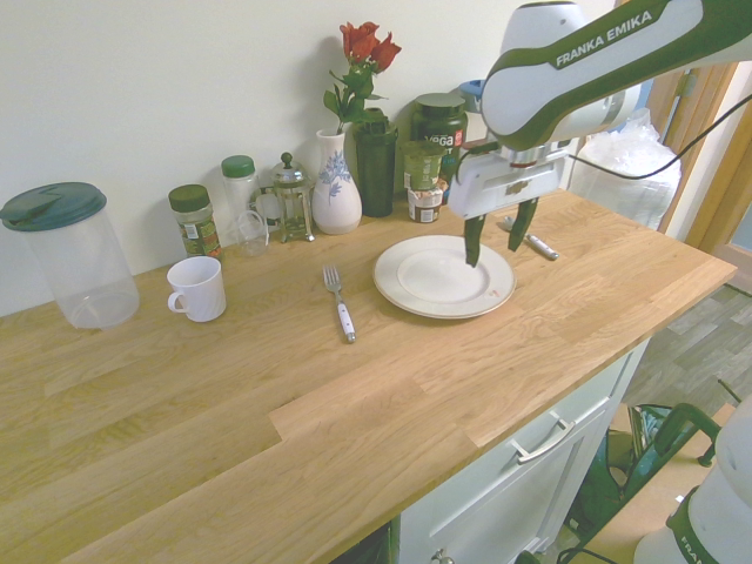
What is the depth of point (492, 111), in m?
0.481
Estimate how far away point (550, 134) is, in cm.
47.4
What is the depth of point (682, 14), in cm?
33.7
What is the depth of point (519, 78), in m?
0.449
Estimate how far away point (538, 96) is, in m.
0.440
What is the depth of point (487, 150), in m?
0.611
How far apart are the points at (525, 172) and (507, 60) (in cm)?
22.0
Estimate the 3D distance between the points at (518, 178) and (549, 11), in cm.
21.0
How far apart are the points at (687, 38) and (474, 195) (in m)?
0.309
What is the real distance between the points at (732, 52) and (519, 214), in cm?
39.3
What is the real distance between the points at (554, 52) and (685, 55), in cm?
10.9
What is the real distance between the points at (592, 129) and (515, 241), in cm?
26.3
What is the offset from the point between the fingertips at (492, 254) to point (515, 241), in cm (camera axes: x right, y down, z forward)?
3.7, -2.1, 0.4
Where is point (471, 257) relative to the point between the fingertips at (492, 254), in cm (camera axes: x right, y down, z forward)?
-4.0, 0.7, -2.9
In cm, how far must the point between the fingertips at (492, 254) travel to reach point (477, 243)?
6.5
